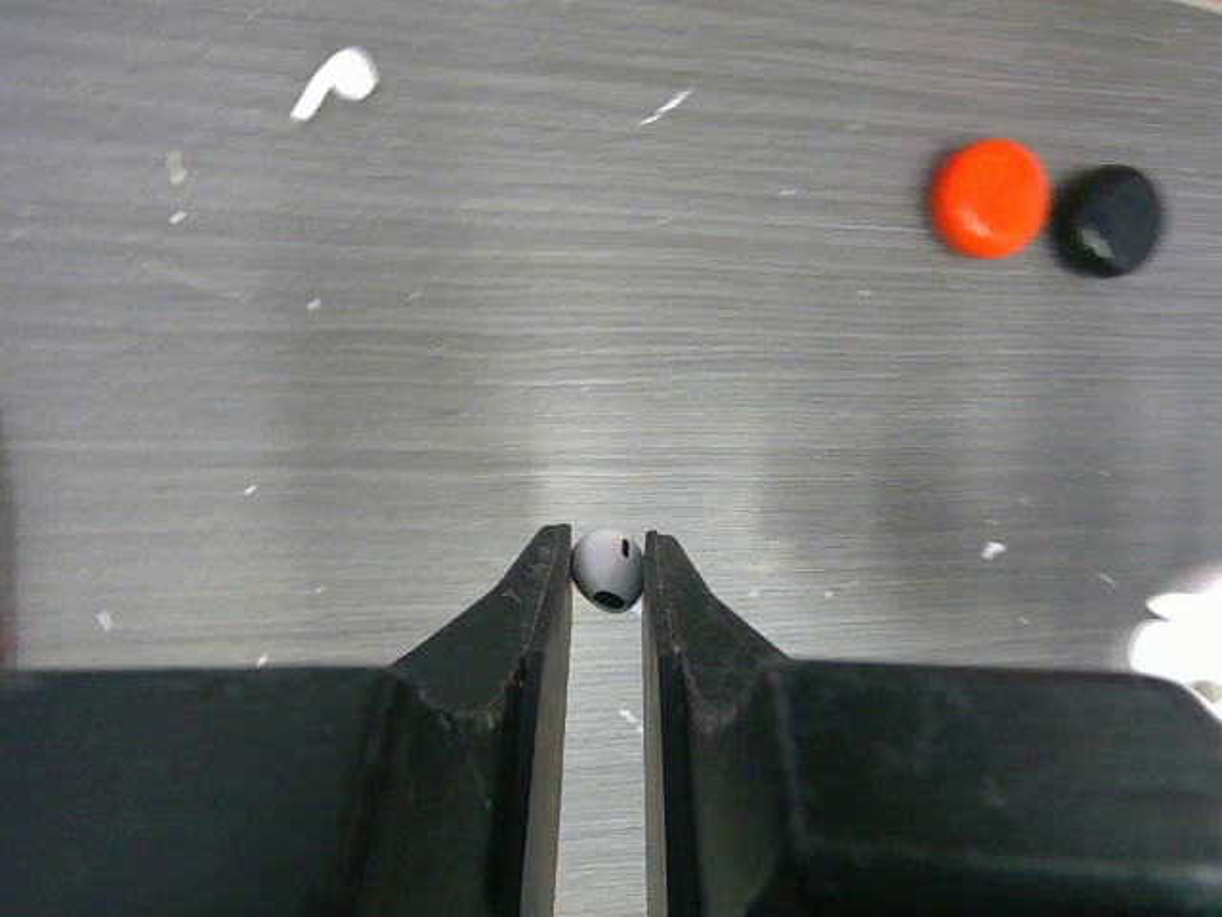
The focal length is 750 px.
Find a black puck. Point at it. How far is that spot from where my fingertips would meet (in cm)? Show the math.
Where the fingertips would meet: pixel (599, 546), depth ≈ 14.9 cm
Black puck: pixel (1110, 211), depth ≈ 32.2 cm
Forward = object depth − fingertip depth = 32.2 − 14.9 = 17.3 cm
Right of the fingertips ≈ 21.9 cm
Down from the fingertips ≈ -12.6 cm
Straight-line distance = √(forward² + right² + down²) = √(17.3² + 21.9² + (-12.6)²) = 30.6 cm
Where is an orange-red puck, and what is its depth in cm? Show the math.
Pixel: (990, 201)
Opposite edges: (932, 197), (1051, 197)
Size in the image = 1051 − 932 = 119 px
Real size ≈ 5.2 cm
Distance = focal length × real size ÷ size in the image = 750 × 5.2 ÷ 119 = 32.8 cm
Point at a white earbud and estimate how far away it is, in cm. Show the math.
Pixel: (350, 75)
Opposite edges: (302, 93), (375, 65)
Size in the image = √((375 − 302)² + (93 − 65)²) = 78 px
Real size ≈ 2.8 cm
Distance = focal length × real size ÷ size in the image = 750 × 2.8 ÷ 78 = 26.9 cm
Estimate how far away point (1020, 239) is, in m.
0.31
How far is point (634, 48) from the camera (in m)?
0.30
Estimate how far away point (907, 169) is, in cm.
32.2
